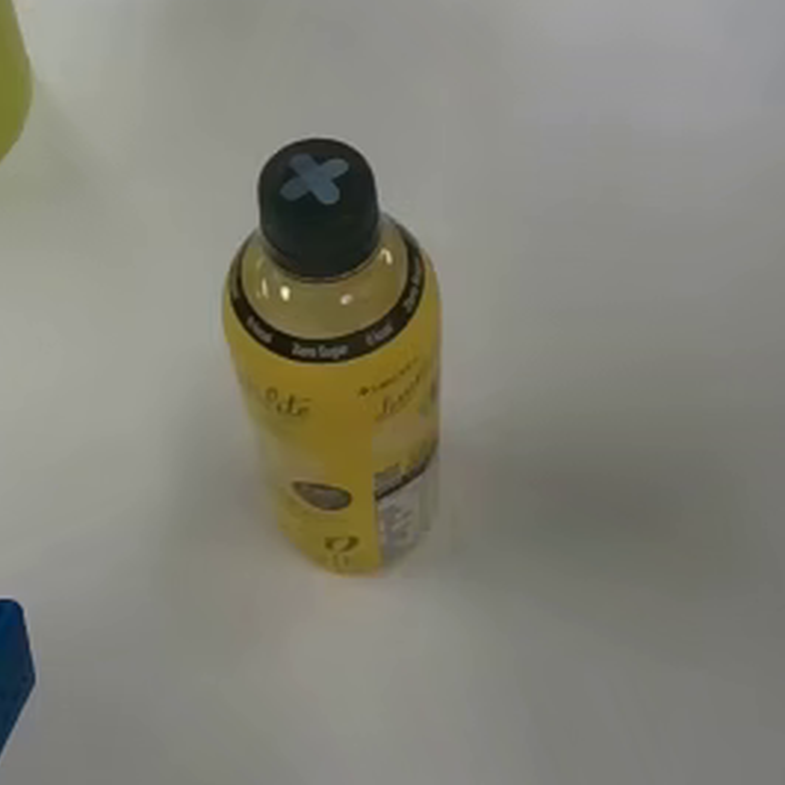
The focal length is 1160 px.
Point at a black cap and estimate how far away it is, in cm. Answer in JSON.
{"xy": [311, 208], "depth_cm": 28.7}
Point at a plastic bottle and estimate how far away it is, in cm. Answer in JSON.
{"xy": [334, 337], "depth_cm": 31.2}
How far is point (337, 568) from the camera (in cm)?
43.7
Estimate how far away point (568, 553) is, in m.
0.454
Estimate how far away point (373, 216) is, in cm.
29.8
